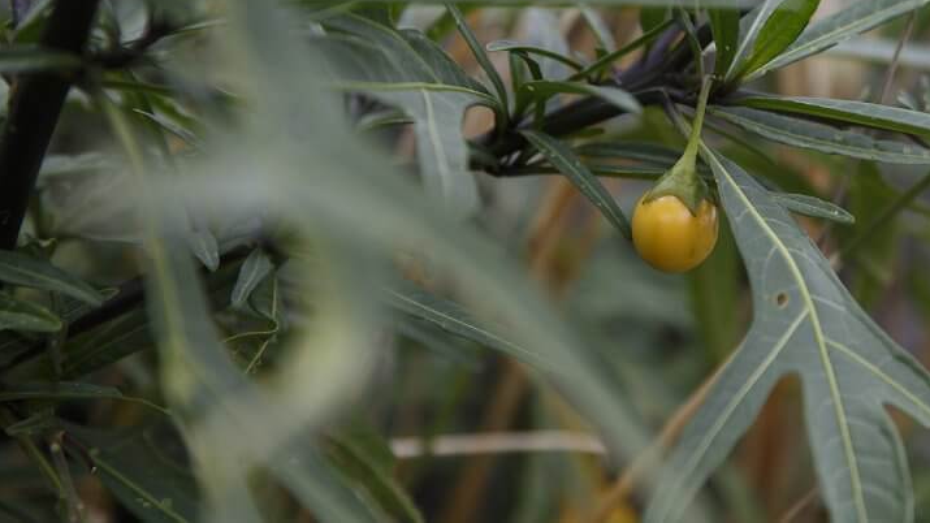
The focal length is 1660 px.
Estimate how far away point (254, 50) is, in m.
0.241
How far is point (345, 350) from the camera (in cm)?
22.2
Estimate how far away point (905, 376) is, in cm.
30.8
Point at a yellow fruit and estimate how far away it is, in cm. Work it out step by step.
Pixel: (674, 233)
Endpoints: (634, 228), (716, 238)
Apparent size = sqrt((716 - 634)^2 + (238 - 228)^2) = 83 px
Physical size ≈ 1.7 cm
Distance = focal length * physical size / apparent size = 1660 * 1.7 / 83 = 34.0 cm
